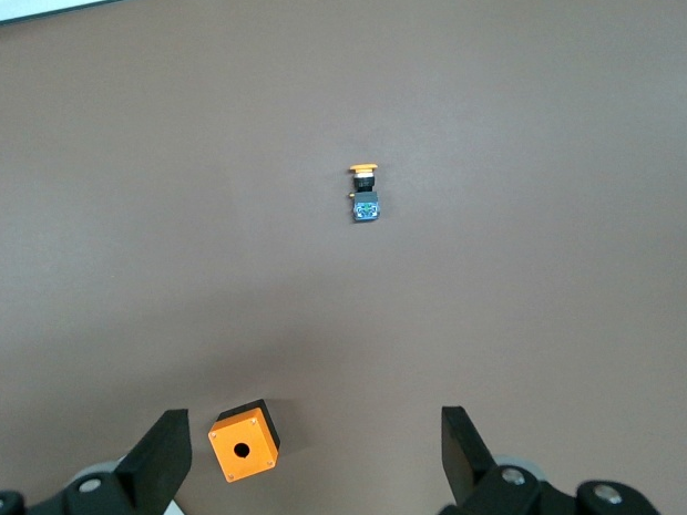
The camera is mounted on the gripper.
Estimate the real-world distance between the spot at column 143, row 282 and the spot at column 481, row 285.
A) 50.0 cm
B) 22.9 cm
C) 4.8 cm
D) 10.5 cm

A) 50.0 cm

Depth estimate for the spot at column 243, row 12, please.
A) 7.9 cm
B) 30.5 cm
C) 59.8 cm
D) 15.5 cm

C) 59.8 cm

How far is the spot at column 519, row 385 from me, looking through this camera?
A) 260.9 cm
B) 65.2 cm
C) 130.5 cm
D) 32.6 cm

B) 65.2 cm

Work out how far the spot at column 67, row 367 is from the spot at column 14, row 351.
A) 22.7 cm
B) 13.4 cm
C) 8.0 cm
D) 38.4 cm

C) 8.0 cm

Say the depth of the spot at column 481, row 285.
A) 14.8 cm
B) 63.7 cm
C) 132.5 cm
D) 30.7 cm

B) 63.7 cm

Check whether the distance from the camera to the spot at column 67, row 367 exceeds 50 cm.
A) No
B) Yes

B) Yes

